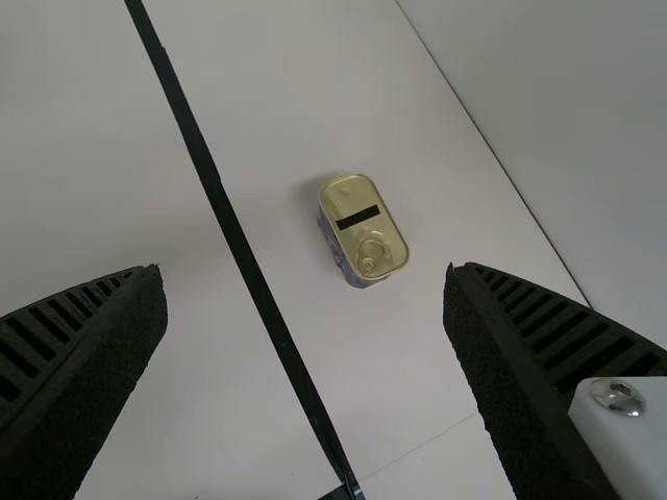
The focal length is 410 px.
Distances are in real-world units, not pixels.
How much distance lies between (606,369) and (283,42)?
0.506 meters

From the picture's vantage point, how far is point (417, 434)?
0.367 meters

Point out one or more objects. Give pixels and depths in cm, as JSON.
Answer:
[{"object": "tin", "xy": [363, 229], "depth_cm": 37.5}]

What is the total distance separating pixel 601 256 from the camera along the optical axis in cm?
40.2

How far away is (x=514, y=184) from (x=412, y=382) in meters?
0.258

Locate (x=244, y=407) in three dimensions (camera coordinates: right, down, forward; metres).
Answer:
(-0.077, 0.137, 0.352)

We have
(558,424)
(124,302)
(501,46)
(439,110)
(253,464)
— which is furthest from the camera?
(439,110)

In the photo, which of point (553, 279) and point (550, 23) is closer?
point (550, 23)

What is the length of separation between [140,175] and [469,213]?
347 mm

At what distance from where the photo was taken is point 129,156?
409 mm

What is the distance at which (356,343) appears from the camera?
1.265ft

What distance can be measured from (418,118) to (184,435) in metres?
0.408

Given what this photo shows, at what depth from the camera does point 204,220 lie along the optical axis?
401 millimetres

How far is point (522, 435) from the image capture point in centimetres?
6.9

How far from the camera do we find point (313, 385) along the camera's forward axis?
0.367 metres

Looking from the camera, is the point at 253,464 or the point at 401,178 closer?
the point at 253,464

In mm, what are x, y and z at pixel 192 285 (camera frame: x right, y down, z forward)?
(-131, 34, 378)

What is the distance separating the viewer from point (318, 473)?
345 millimetres
